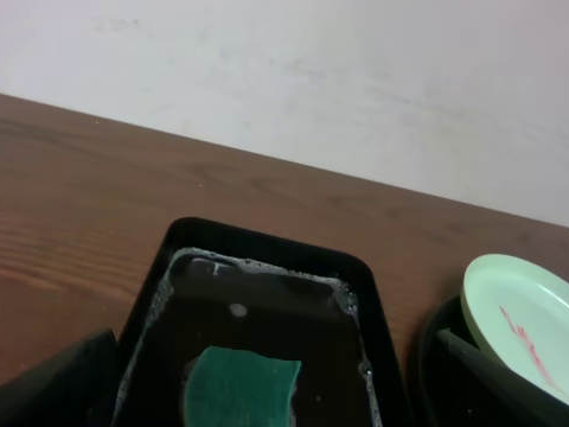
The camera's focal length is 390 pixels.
- Considering only up and down in the image, which one takes the gripper away from the sponge?
- up
- From the gripper, is the pale plate seen at [539, 327] toward the right or left edge of the image?
- right
- In comparison with the sponge, is the pale plate seen at [539, 327] positioned left or right in the photo?
- right
- To reach the sponge, which is stationary, would the pale plate seen at [539, 327] move closer to the camera or farther from the camera?
- closer
